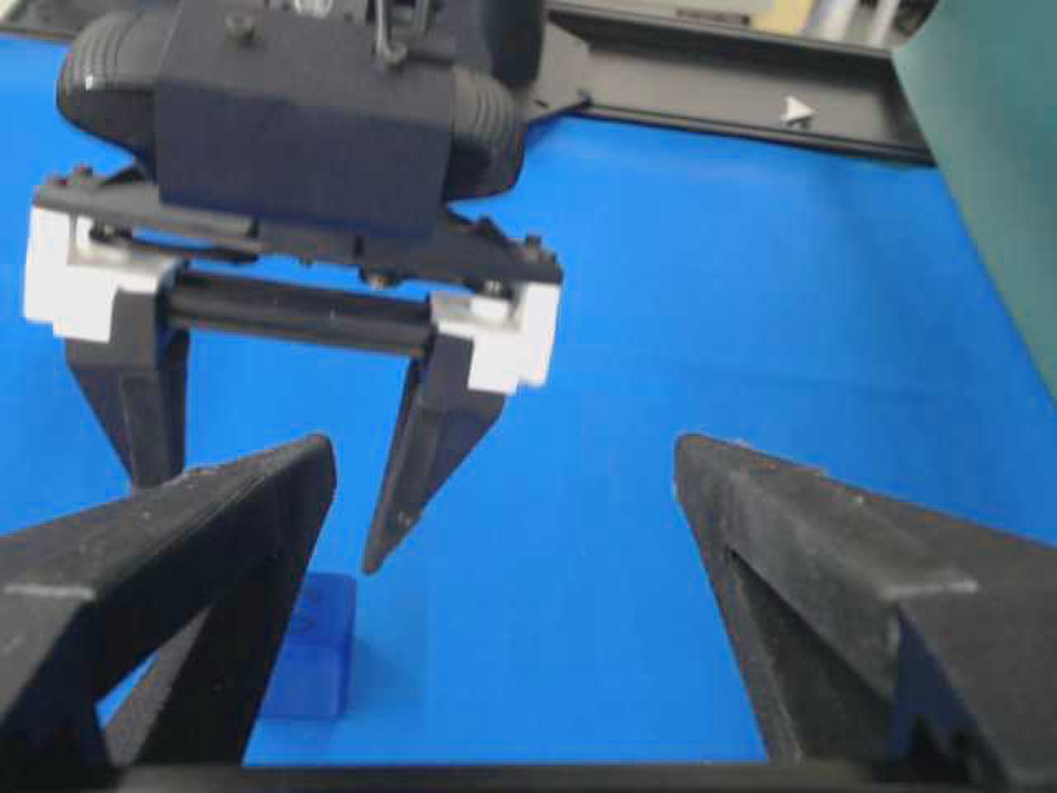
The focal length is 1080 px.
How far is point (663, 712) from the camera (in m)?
0.431
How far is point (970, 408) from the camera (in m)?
0.598
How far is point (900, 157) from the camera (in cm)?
76.4
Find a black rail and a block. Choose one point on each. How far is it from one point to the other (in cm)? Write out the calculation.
Black rail: at (727, 85), depth ≈ 79.6 cm
Block: at (316, 653), depth ≈ 39.0 cm
Difference across the image ≈ 39.9 cm
Depth difference = 79.6 - 39.0 = 40.6 cm
Total distance = sqrt(difference across the image^2 + depth difference^2) = sqrt(39.9^2 + 40.6^2) = 56.9 cm
